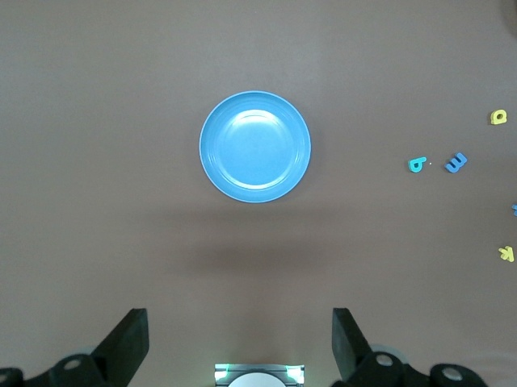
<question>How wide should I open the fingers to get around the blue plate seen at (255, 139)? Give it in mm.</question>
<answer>That'd be about 197 millimeters.</answer>
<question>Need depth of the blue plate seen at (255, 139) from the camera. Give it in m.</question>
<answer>Somewhere near 0.569 meters.</answer>
